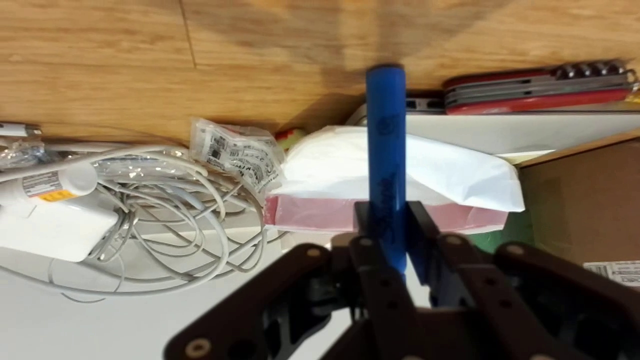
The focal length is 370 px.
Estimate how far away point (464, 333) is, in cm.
8.6
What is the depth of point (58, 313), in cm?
38.8
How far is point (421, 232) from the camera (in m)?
0.135
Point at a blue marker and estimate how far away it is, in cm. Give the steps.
Location: (385, 76)
Edges: (369, 169), (405, 169)
Size in the image = 405 - 369 = 36 px
Actual size ≈ 1.5 cm
Distance from the camera = focal length * actual size / size in the image = 370 * 1.5 / 36 = 15.4 cm
